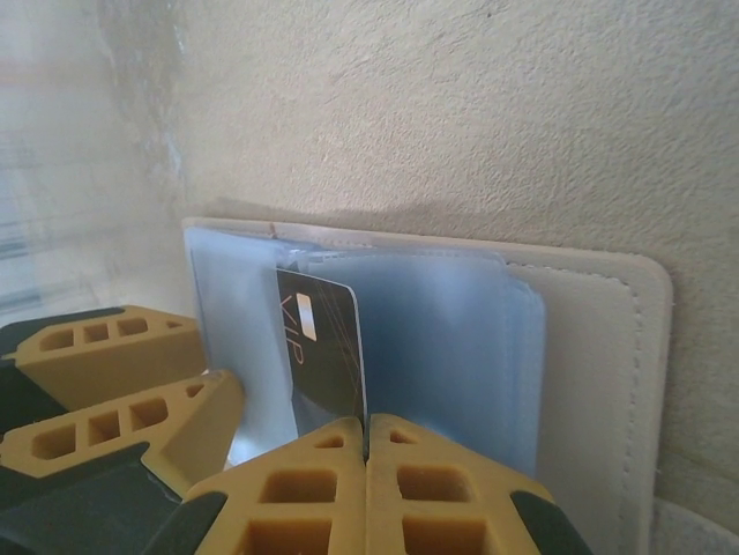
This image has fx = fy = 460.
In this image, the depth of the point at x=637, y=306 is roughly 7.0 centimeters.
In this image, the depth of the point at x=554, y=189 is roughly 7.4 centimeters.
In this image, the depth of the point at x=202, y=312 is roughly 16.7 centimeters.
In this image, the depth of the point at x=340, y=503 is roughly 6.1 centimeters.
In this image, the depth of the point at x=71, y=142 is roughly 28.4 centimeters.
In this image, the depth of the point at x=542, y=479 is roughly 9.1 centimeters.
